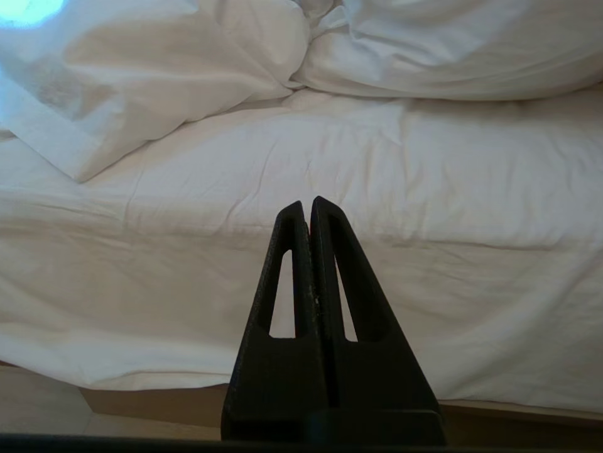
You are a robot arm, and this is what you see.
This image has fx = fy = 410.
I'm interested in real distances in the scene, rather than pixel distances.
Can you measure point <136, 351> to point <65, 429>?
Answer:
0.410 m
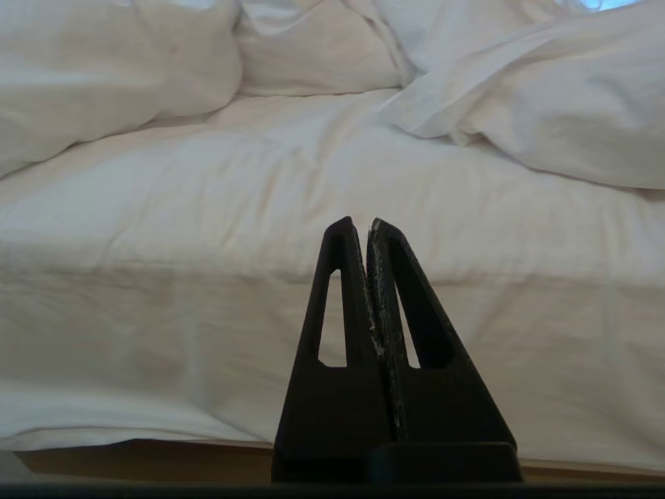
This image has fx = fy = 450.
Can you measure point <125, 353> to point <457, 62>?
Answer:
0.439 m
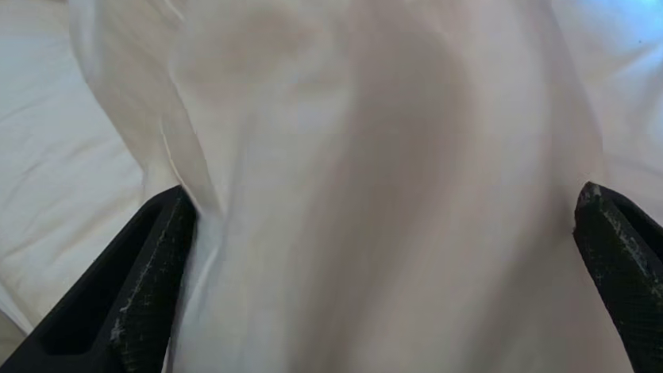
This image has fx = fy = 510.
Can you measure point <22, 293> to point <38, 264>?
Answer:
0.025 m
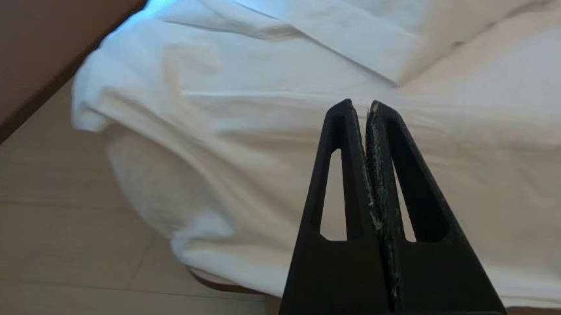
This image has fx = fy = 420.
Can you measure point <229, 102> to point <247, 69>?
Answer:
0.038 m
